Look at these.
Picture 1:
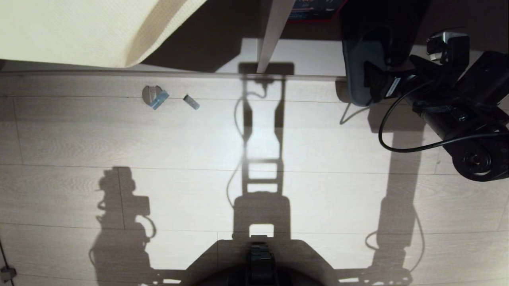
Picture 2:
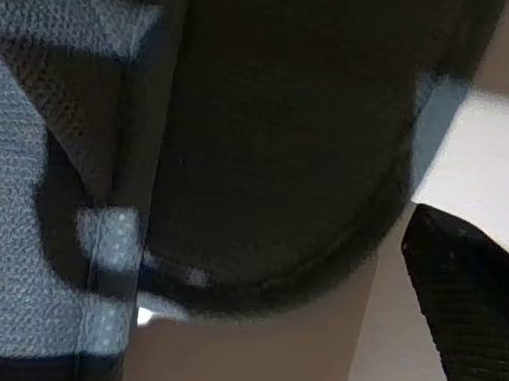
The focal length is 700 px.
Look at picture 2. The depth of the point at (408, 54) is 6.0 in.
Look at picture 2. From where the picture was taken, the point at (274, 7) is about 5.8 in away.
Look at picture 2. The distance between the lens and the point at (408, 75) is 6.0 in.
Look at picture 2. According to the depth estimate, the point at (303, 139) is 6.0 in from the camera.
